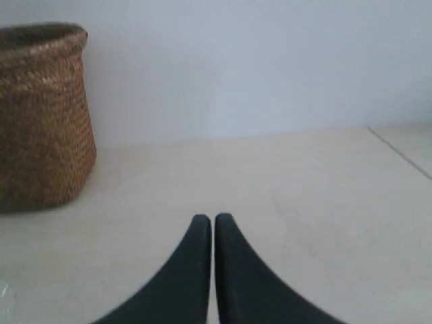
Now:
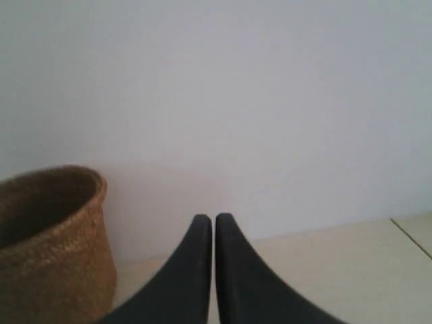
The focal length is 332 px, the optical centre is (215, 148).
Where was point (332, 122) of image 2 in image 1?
[324, 12]
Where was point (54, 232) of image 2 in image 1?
[31, 51]
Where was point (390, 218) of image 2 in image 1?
[367, 126]
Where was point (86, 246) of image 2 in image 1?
[64, 89]
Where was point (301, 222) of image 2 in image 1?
[281, 122]
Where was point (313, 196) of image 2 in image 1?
[296, 95]
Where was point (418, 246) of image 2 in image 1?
[391, 145]
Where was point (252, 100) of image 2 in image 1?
out of view
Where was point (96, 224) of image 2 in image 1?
[77, 74]
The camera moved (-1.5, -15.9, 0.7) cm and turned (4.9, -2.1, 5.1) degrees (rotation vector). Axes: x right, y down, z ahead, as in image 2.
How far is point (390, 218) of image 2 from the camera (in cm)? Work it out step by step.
Same point in image 1: (367, 126)
Lens distortion: small
Corrected for the turn = (367, 126) rotated by (-4.9, 2.1, -5.1) degrees = (380, 140)
Shift in y = 140 − 218 = -78 px
Pixels from centre = 140 − 148 = -8 px
Depth = (focal length × move down − pixels from centre × move ahead) / shift = (332 × (-15.9) − (-8) × 0.7) / (-78) = (-5278.8 − (-5.6)) / (-78) = -5273.2 / (-78) = 67.6 cm
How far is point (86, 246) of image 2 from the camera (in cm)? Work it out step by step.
Same point in image 1: (64, 89)
Lens distortion: small
Corrected for the turn = (64, 89) rotated by (-4.9, 2.1, -5.1) degrees = (77, 131)
Shift in y = 131 − 246 = -115 px
Pixels from centre = 131 − 148 = -17 px
Depth = (focal length × move down − pixels from centre × move ahead) / shift = (332 × (-15.9) − (-17) × 0.7) / (-115) = (-5278.8 − (-11.9)) / (-115) = -5266.9 / (-115) = 45.8 cm
